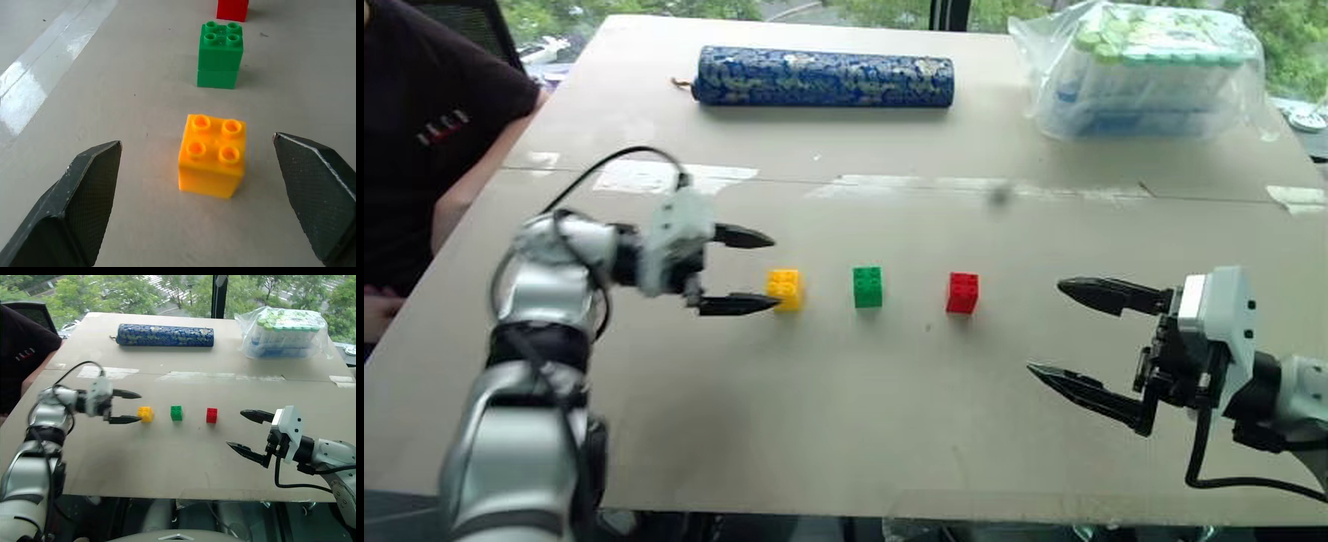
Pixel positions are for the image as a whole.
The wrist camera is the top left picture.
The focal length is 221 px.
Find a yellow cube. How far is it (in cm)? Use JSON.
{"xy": [213, 156], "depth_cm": 10.3}
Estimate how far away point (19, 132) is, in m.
0.15
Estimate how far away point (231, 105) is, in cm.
16.1
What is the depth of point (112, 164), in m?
0.09
